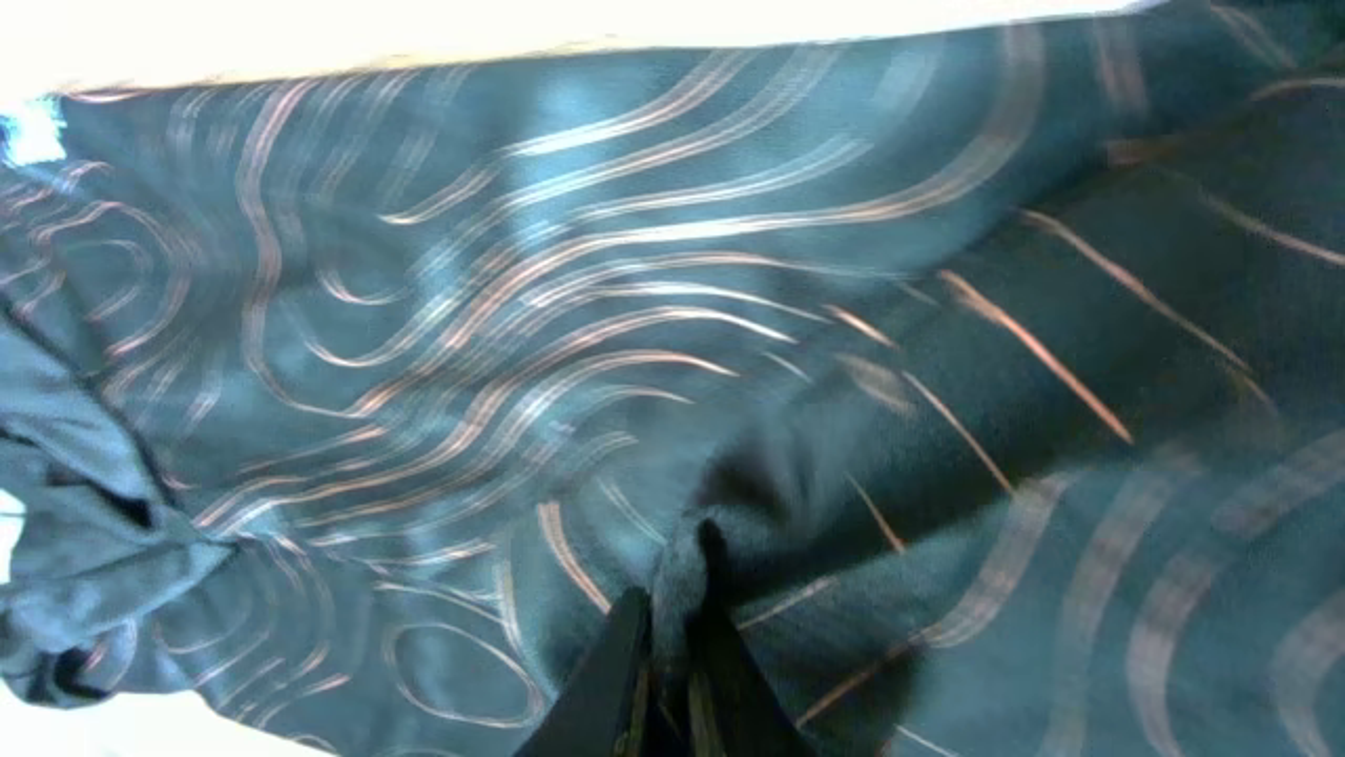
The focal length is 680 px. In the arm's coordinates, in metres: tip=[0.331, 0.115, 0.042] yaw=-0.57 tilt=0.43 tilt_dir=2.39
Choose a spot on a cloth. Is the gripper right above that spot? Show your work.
Cloth: at (824, 337)
Spot straight below the gripper: (737, 519)
Offset right in the picture ≈ 0.009 m
Offset up in the picture ≈ 0.029 m
Picture right, in the arm's axes = (cos(yaw), sin(yaw)) = (cos(-0.57), sin(-0.57)) = (0.842, -0.540)
Picture up, in the arm's axes = (-sin(yaw), cos(yaw)) = (0.540, 0.842)
Move = offset right × picture right + offset up × picture up = 0.009 × (0.842, -0.540) + 0.029 × (0.540, 0.842) = (0.023, 0.020) m
Goal = tip + move = (0.331, 0.115) + (0.023, 0.020) = (0.354, 0.135) m
Distance to move = √(0.023² + 0.020²) = 0.030 m
Lined up (within 0.02 m)? 0.030 ≥ 0.02, so no
